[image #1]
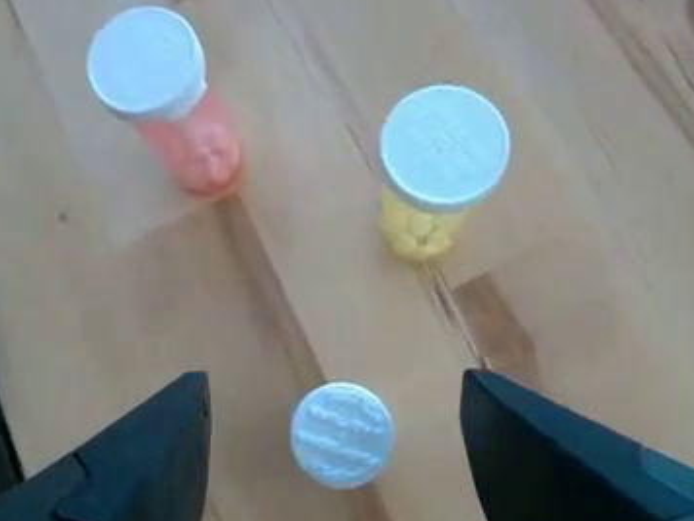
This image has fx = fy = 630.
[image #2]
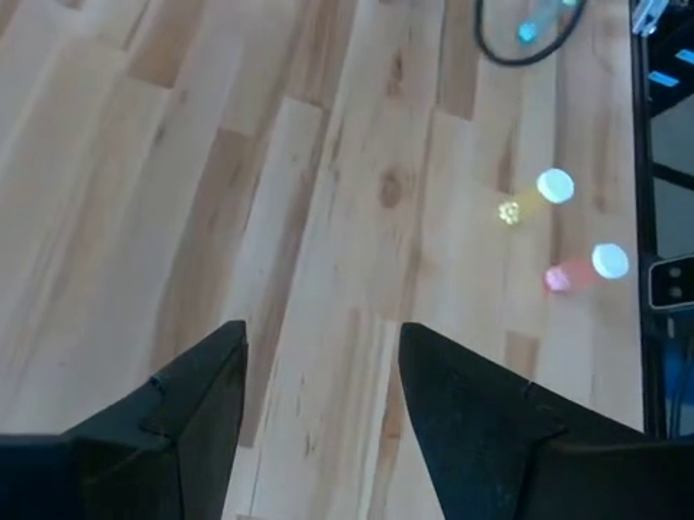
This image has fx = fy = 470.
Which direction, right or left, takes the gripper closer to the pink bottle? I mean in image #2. right
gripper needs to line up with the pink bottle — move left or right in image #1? left
